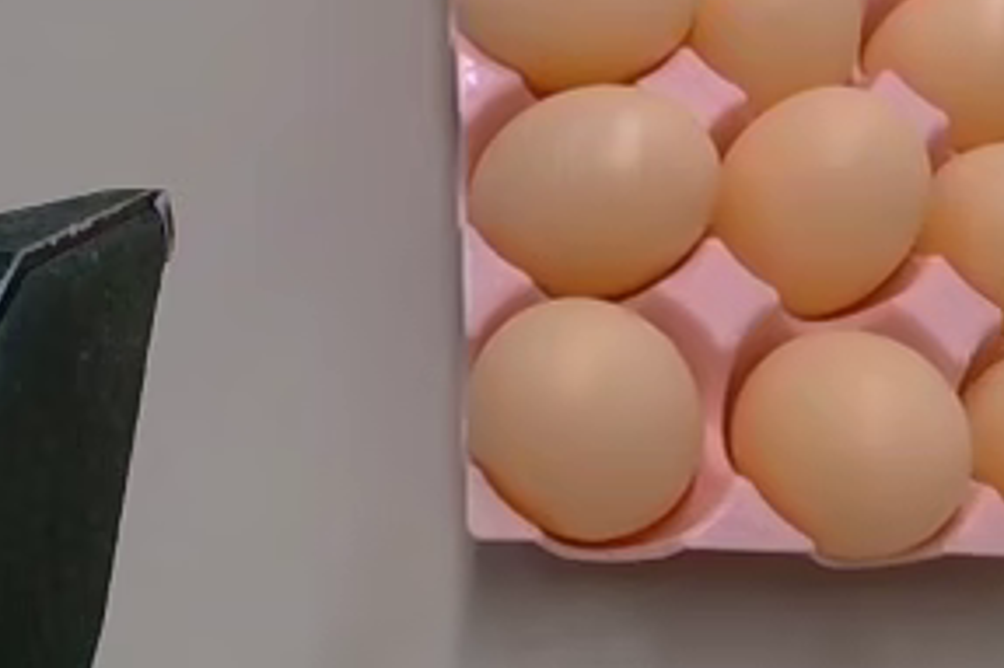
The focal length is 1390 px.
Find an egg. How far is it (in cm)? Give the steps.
Pixel: (848, 428)
Edges: (770, 355), (941, 526)
Span in the image = √((941 - 770)² + (526 - 355)²) = 242 px
Actual span ≈ 4.0 cm
Distance from the camera = focal length · actual span / span in the image = 1390 · 4.0 / 242 = 23.0 cm
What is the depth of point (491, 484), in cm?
22.8
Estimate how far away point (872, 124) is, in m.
0.268
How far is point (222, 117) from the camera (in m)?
0.302
